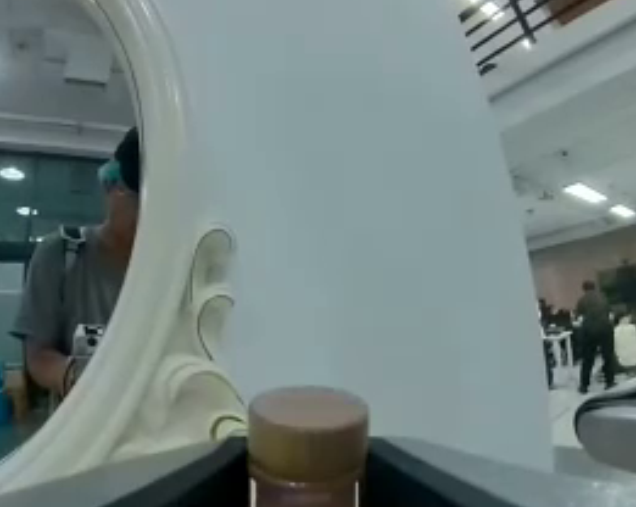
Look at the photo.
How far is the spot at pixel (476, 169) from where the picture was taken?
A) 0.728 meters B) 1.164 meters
A
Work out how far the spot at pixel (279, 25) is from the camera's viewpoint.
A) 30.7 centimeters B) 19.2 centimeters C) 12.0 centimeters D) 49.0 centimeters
D
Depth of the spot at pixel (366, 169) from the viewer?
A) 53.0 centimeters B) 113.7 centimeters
A
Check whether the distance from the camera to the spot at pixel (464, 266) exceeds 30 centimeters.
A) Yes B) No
A
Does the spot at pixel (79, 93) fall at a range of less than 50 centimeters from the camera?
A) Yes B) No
A
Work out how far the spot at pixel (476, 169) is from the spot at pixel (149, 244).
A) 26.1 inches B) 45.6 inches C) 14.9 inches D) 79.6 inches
A
